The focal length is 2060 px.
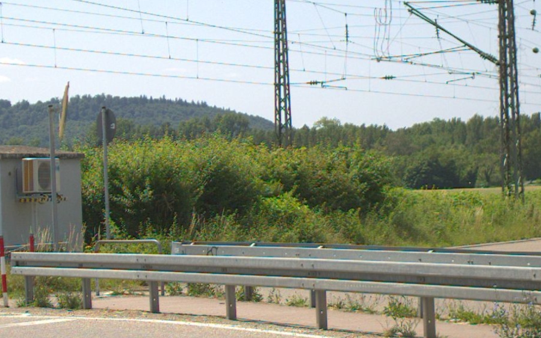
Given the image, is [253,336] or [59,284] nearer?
[253,336]

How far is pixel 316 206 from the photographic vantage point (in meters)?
43.7

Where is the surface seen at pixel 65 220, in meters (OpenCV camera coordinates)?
(-3.76, 0.93, 37.67)

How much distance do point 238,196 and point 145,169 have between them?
8.49 ft

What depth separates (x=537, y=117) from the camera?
72.1 metres

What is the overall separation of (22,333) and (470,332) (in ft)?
16.7

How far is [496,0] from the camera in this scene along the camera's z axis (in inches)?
2835

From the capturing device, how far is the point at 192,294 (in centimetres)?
2827

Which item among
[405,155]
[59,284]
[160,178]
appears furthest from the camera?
[405,155]

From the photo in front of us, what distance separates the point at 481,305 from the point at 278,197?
22.6 metres

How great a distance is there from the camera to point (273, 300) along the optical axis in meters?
26.0

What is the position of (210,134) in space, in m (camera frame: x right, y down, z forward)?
(-1.27, -0.74, 44.05)

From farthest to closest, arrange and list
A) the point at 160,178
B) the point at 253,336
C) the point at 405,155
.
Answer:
the point at 405,155 → the point at 160,178 → the point at 253,336

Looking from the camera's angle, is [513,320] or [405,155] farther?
[405,155]

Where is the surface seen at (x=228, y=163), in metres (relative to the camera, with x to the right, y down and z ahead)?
(-0.86, -0.10, 42.05)

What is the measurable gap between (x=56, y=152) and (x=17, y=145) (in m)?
0.73

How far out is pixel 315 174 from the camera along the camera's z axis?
46.3 metres

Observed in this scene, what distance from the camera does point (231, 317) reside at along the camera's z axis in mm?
22699

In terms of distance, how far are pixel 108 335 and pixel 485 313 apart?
3.91 metres

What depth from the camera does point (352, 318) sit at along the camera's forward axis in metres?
22.4

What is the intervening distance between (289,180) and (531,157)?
2760cm

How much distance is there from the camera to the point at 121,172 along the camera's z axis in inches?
1600
